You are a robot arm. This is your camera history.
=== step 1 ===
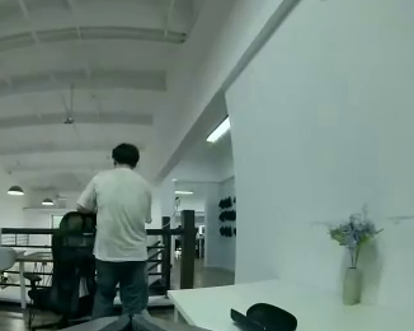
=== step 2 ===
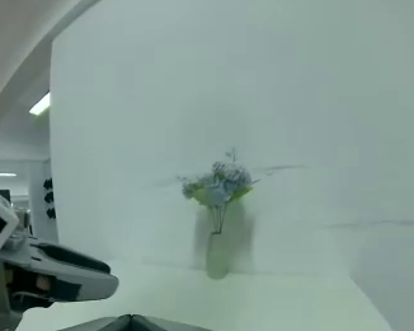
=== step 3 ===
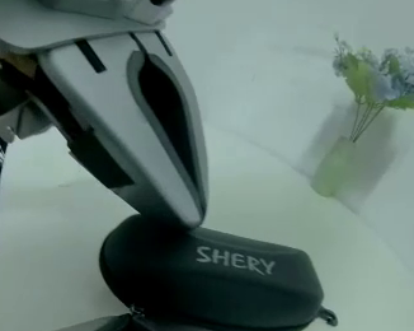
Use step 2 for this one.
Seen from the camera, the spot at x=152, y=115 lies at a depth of 0.66 meters.
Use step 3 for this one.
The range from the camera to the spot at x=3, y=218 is 0.11 meters.
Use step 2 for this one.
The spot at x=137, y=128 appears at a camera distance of 0.67 meters.
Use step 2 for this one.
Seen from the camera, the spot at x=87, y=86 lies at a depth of 0.78 meters.
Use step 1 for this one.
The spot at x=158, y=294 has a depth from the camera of 2.29 meters.
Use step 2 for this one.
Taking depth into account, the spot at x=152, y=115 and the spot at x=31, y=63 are 1.30 meters apart.
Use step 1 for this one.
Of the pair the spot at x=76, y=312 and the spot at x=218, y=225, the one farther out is the spot at x=218, y=225.
